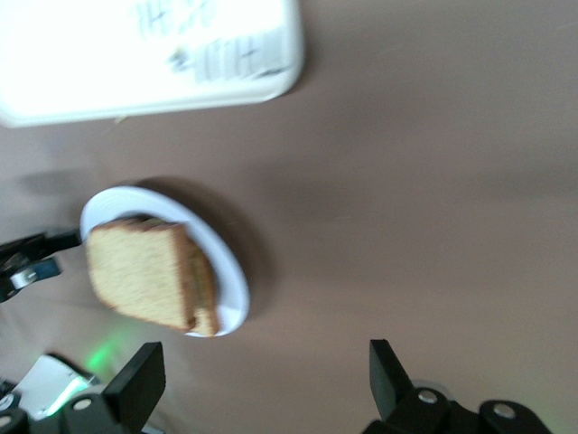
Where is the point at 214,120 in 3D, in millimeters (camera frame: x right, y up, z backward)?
(-66, 84, -301)

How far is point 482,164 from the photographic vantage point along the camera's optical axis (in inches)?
9.51

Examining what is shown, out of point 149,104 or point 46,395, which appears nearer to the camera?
point 149,104

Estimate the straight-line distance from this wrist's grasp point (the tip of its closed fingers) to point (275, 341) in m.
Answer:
0.296

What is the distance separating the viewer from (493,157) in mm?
237

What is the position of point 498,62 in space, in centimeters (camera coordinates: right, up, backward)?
(12.5, 9.3, -20.8)

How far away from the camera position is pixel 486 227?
0.870 feet

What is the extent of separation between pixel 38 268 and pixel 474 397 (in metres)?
0.516

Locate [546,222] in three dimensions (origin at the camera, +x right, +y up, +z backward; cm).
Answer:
(18.3, -0.3, -24.7)

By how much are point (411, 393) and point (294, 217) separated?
0.752 feet

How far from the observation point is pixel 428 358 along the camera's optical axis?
1.187ft

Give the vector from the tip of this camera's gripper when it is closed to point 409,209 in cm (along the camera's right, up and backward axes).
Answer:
(10.6, 6.7, -11.6)

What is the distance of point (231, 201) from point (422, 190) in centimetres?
17.7

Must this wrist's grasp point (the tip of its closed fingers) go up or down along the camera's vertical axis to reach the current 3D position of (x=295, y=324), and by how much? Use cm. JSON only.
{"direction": "down", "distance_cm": 6.5}

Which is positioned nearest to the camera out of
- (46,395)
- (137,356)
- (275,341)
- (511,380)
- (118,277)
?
(137,356)

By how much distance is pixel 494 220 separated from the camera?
260 millimetres

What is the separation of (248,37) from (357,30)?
0.250 ft

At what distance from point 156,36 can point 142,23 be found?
1.4 cm

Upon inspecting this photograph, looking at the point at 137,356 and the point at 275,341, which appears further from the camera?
the point at 275,341

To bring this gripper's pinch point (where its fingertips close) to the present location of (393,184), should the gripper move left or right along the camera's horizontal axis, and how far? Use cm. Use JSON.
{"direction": "right", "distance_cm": 9.1}

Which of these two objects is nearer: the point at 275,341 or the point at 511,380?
the point at 511,380

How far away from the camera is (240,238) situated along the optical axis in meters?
0.368

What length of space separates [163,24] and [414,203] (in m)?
0.240

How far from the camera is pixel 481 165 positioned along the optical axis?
0.242m

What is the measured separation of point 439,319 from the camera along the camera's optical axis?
0.330 m

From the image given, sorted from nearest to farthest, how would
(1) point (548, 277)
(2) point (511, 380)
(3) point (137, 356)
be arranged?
(3) point (137, 356) → (1) point (548, 277) → (2) point (511, 380)

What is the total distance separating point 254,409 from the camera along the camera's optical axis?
1.843ft
